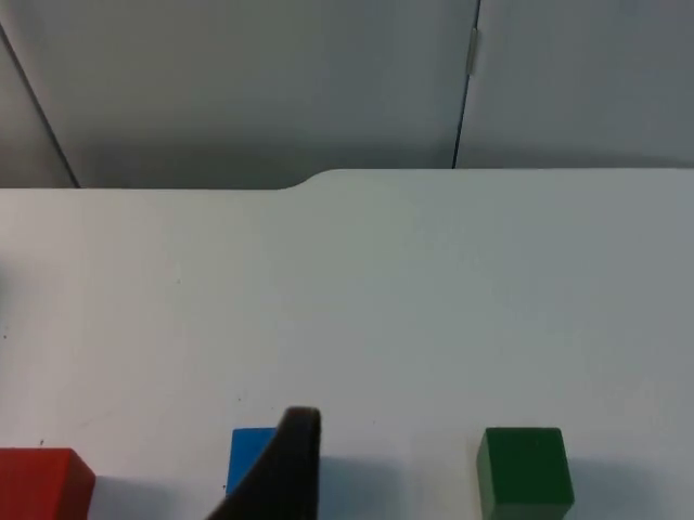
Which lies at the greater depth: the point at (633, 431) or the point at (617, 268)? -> The point at (617, 268)
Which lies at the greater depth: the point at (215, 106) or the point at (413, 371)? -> The point at (215, 106)
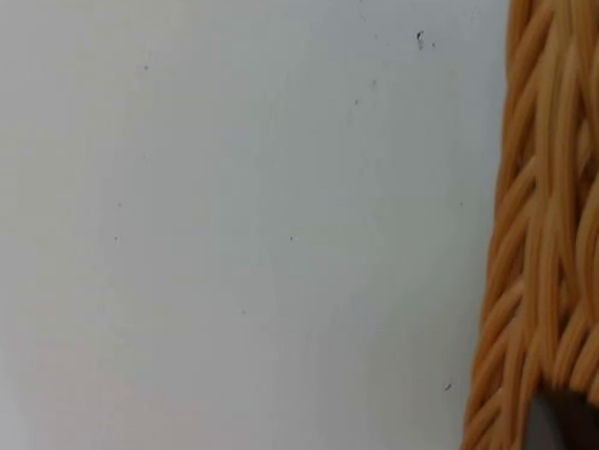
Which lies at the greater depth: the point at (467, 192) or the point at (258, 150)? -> The point at (467, 192)
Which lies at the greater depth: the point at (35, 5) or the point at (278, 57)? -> The point at (278, 57)
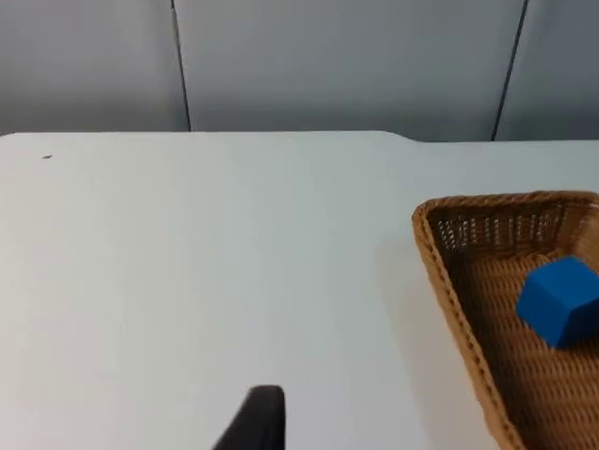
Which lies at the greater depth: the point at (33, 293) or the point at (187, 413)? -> The point at (33, 293)
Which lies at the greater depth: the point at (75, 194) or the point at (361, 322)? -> The point at (75, 194)
